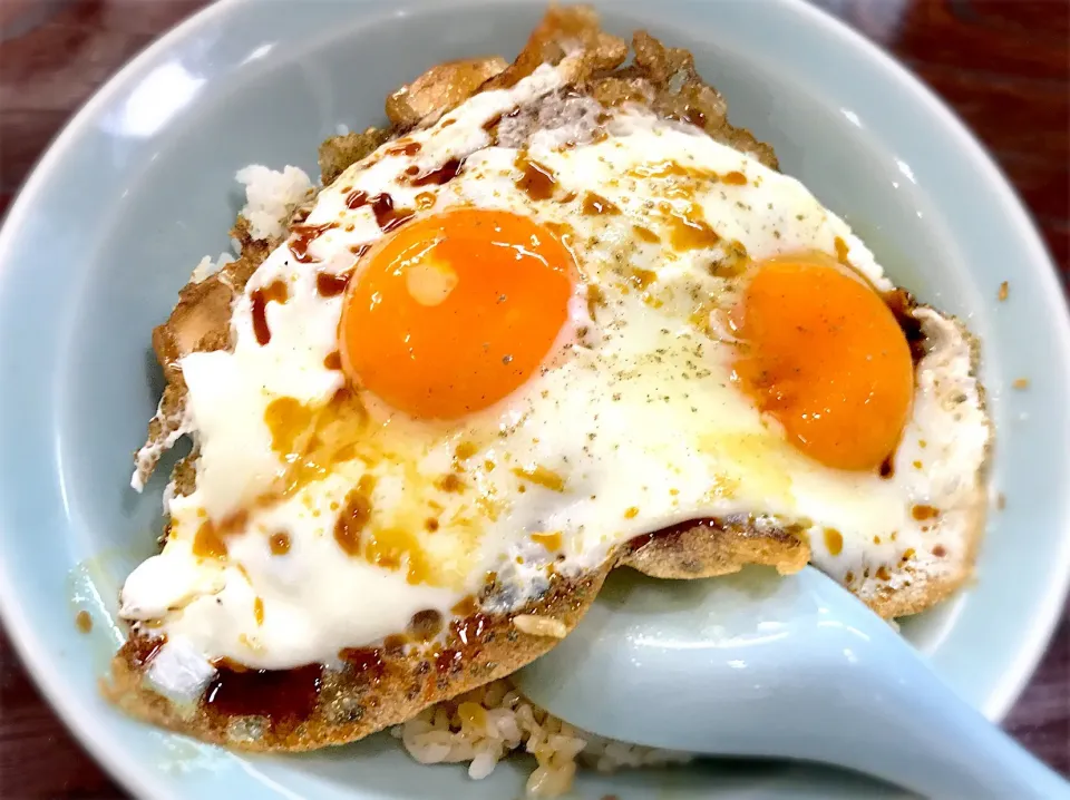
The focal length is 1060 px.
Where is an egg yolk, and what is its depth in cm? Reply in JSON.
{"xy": [455, 311], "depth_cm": 17.7}
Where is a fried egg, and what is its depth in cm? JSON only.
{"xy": [548, 386], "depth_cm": 18.0}
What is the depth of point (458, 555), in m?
0.17
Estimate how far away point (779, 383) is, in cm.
19.0
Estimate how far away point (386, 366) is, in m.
0.18
